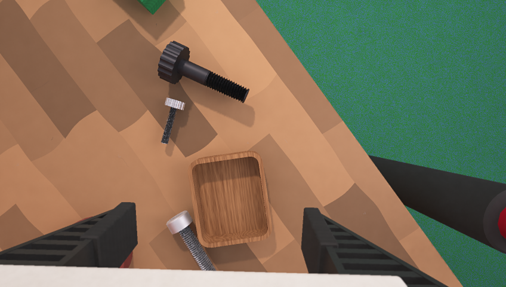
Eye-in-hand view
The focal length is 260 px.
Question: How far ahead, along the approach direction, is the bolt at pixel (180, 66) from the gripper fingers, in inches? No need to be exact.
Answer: around 9 inches

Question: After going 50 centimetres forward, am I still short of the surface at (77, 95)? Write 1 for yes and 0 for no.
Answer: 0

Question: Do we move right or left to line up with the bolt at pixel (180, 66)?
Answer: left

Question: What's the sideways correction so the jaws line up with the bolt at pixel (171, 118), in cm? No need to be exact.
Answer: left 9 centimetres

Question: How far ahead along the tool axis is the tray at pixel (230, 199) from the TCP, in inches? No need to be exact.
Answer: around 9 inches

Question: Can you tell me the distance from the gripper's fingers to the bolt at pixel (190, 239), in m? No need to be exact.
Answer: around 0.26 metres

